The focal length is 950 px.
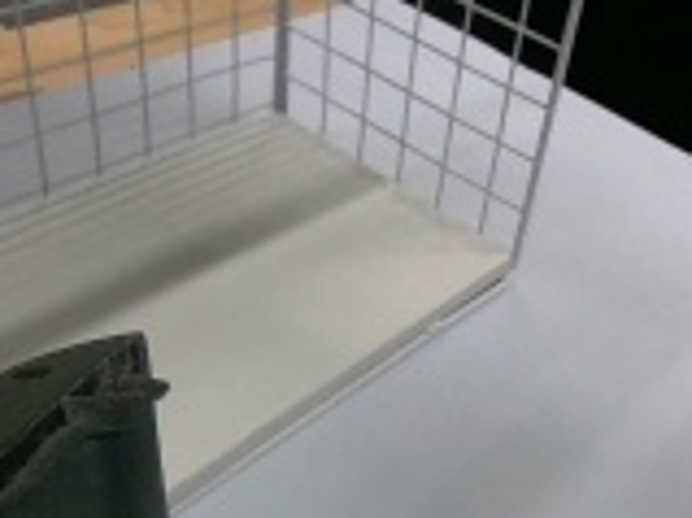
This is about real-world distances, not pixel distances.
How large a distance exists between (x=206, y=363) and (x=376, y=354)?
0.064 metres

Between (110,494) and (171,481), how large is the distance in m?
0.241

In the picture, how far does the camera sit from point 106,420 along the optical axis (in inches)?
3.24

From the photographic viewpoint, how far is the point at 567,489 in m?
0.340

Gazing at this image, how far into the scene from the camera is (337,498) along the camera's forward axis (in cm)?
33.1

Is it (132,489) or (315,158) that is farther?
(315,158)

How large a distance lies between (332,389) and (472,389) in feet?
0.189

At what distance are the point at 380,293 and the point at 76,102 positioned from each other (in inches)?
7.98

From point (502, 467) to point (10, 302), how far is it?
19.1 cm

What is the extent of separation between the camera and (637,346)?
0.406 meters

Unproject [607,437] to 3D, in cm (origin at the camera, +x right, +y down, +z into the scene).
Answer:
(10.4, 7.1, 36.3)

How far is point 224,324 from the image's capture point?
37.6cm

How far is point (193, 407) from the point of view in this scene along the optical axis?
342 mm

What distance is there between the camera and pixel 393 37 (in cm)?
61.9

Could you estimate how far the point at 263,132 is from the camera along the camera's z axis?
0.489 meters

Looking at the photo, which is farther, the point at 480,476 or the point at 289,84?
the point at 289,84

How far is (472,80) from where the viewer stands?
584 mm

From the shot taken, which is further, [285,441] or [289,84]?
[289,84]

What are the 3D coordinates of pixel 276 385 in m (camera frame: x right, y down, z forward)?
(-0.024, 0.046, 0.353)

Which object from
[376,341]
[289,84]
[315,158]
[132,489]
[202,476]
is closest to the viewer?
[132,489]

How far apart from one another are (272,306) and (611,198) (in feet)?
0.694

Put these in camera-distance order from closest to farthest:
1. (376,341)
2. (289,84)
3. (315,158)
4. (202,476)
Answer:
(202,476)
(376,341)
(315,158)
(289,84)

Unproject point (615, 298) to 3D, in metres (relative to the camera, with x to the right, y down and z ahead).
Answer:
(0.127, 0.018, 0.433)
